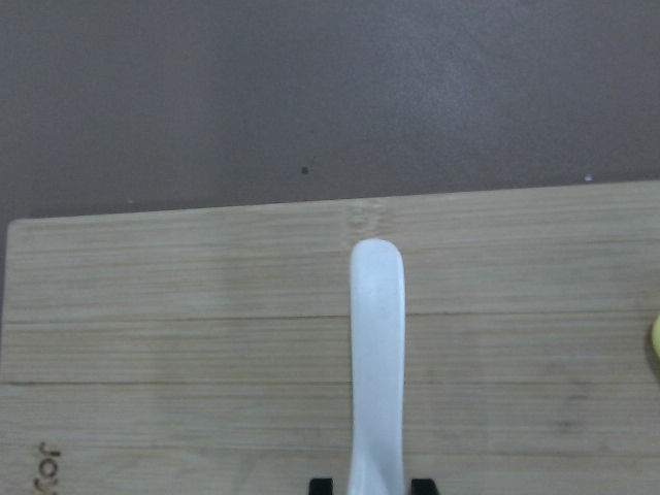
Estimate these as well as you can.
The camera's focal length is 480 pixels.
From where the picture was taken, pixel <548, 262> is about 16 centimeters away.
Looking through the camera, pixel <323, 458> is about 16 centimeters away.
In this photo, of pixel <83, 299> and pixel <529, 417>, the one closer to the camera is pixel <529, 417>.
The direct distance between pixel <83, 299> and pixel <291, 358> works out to 8 centimeters.
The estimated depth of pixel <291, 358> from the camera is 17 centimeters.
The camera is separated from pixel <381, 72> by 19 centimeters.
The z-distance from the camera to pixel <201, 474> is 17 centimeters.
